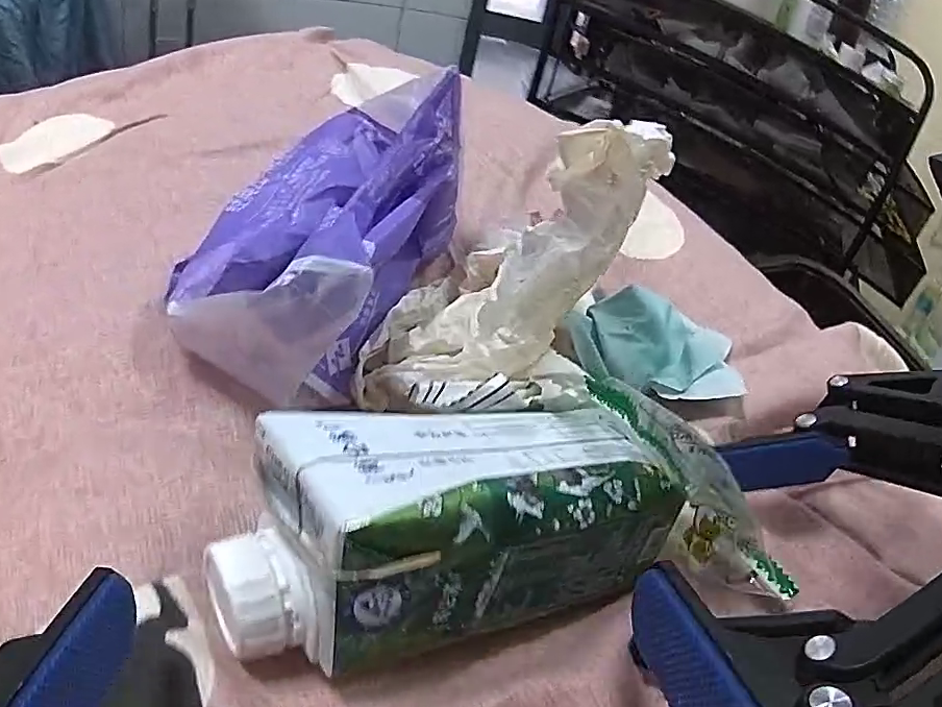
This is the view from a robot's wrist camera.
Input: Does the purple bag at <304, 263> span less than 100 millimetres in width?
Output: Yes.
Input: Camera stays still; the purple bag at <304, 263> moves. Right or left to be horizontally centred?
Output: right
